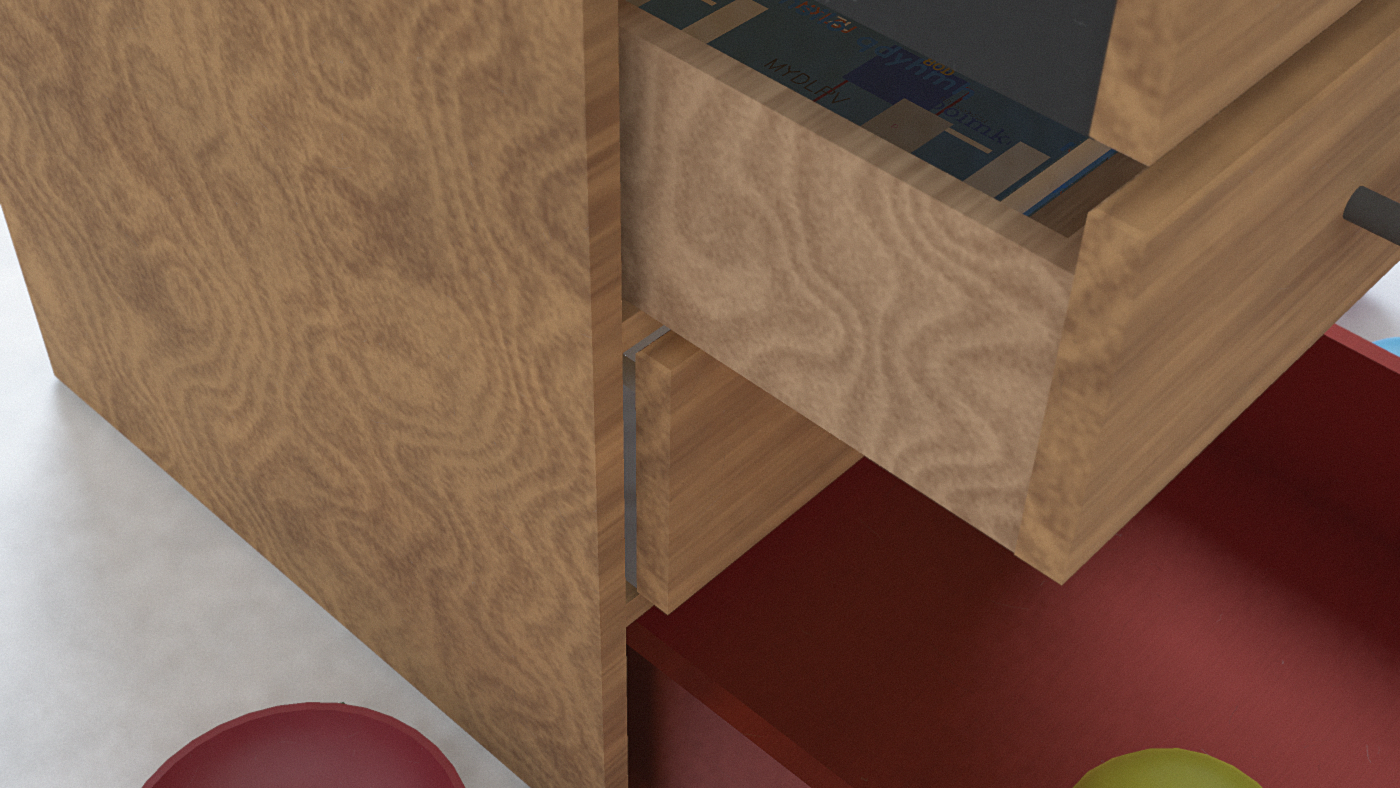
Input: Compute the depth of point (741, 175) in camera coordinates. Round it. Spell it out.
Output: thirty-eight centimetres
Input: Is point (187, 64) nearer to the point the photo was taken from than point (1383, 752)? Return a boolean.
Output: true
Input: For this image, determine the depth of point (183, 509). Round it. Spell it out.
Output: sixty-eight centimetres
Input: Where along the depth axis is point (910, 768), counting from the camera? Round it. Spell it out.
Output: fifty-eight centimetres
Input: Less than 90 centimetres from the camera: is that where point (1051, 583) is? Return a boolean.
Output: true
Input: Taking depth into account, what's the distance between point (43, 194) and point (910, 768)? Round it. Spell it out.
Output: thirty-six centimetres
